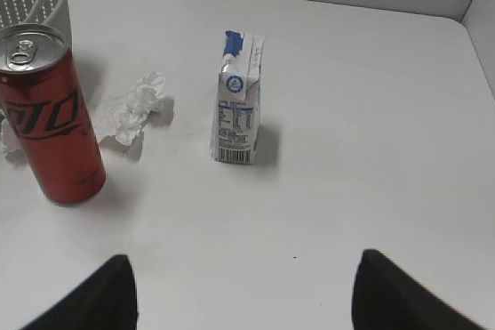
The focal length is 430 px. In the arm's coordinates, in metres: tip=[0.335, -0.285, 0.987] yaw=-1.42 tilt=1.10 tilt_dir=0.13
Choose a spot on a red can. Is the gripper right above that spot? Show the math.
Red can: at (28, 58)
Spot straight below the gripper: below the image
Gap right in the image ≈ -0.132 m
Gap up in the image ≈ 0.189 m
Image right, in the arm's axes = (cos(yaw), sin(yaw)) = (cos(-1.42), sin(-1.42)) = (0.150, -0.989)
Image up, in the arm's axes = (-sin(yaw), cos(yaw)) = (0.989, 0.150)
Move = gap right · image right + gap up · image up = -0.132 · (0.150, -0.989) + 0.189 · (0.989, 0.150) = (0.167, 0.159) m
Goal = tip + move = (0.335, -0.285) + (0.167, 0.159) = (0.502, -0.126) m
Length of the move = √(0.167² + 0.159²) = 0.231 m
Lined up (within 0.02 m)? 0.231 ≥ 0.02, so no
